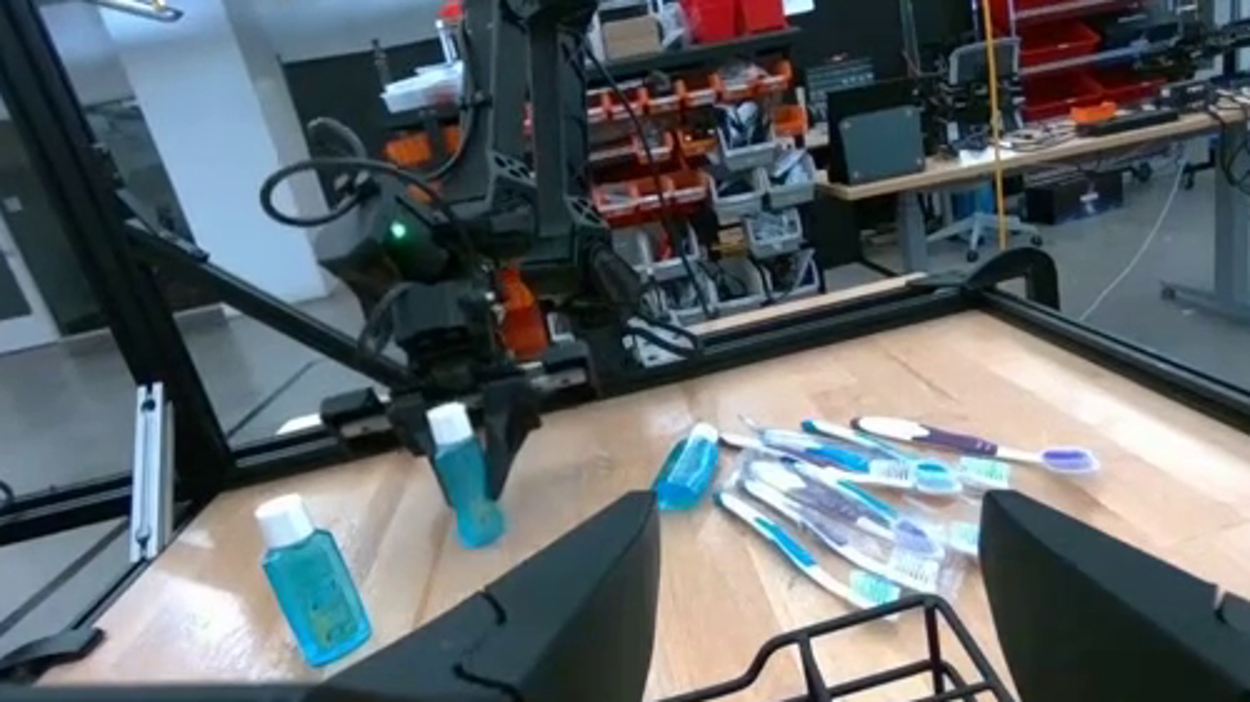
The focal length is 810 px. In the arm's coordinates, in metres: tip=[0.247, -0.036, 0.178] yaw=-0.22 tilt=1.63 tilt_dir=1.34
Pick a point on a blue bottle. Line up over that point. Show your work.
Blue bottle: at (306, 570)
Going straight down, the gripper lands: below the picture
Error right in the picture ≈ -0.266 m
Error up in the picture ≈ 0.269 m
Picture right, in the arm's axes = (cos(yaw), sin(yaw)) = (cos(-0.22), sin(-0.22)) = (0.976, -0.218)
Picture up, in the arm's axes = (-sin(yaw), cos(yaw)) = (0.218, 0.976)
Move = error right · picture right + error up · picture up = -0.266 · (0.976, -0.218) + 0.269 · (0.218, 0.976) = (-0.201, 0.321) m
New position = tip + move = (0.247, -0.036) + (-0.201, 0.321) = (0.046, 0.285) m
Length of the move = √((-0.201)² + 0.321²) = 0.379 m
Lined up before moving (within 0.02 m)? 0.379 ≥ 0.02, so no
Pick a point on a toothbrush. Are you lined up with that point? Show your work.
Toothbrush: at (1063, 458)
Going straight down, the gripper lands: below the picture
Error right in the picture ≈ 0.145 m
Error up in the picture ≈ 0.329 m
Picture right, in the arm's axes = (cos(yaw), sin(yaw)) = (cos(-0.22), sin(-0.22)) = (0.976, -0.218)
Picture up, in the arm's axes = (-sin(yaw), cos(yaw)) = (0.218, 0.976)
Move = error right · picture right + error up · picture up = 0.145 · (0.976, -0.218) + 0.329 · (0.218, 0.976) = (0.213, 0.289) m
New position = tip + move = (0.247, -0.036) + (0.213, 0.289) = (0.460, 0.253) m
Length of the move = √(0.213² + 0.289²) = 0.359 m
Lined up (within 0.02 m)? 0.359 ≥ 0.02, so no
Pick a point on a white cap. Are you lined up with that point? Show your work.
White cap: at (283, 518)
Going straight down, the gripper lands: below the picture
Error right in the picture ≈ -0.269 m
Error up in the picture ≈ 0.271 m
Picture right, in the arm's axes = (cos(yaw), sin(yaw)) = (cos(-0.22), sin(-0.22)) = (0.976, -0.218)
Picture up, in the arm's axes = (-sin(yaw), cos(yaw)) = (0.218, 0.976)
Move = error right · picture right + error up · picture up = -0.269 · (0.976, -0.218) + 0.271 · (0.218, 0.976) = (-0.203, 0.323) m
New position = tip + move = (0.247, -0.036) + (-0.203, 0.323) = (0.044, 0.287) m
Length of the move = √((-0.203)² + 0.323²) = 0.381 m
Lined up (within 0.02 m)? 0.381 ≥ 0.02, so no
